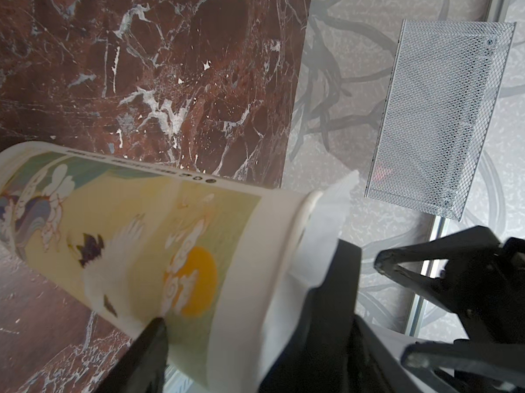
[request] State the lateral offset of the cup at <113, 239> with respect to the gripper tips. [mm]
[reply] left: 50 mm
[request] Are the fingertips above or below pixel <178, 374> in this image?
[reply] above
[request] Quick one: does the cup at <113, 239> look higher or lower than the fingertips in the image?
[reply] higher
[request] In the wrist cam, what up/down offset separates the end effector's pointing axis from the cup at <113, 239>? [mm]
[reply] up: 16 mm
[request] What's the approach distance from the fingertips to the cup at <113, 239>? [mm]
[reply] 22 mm
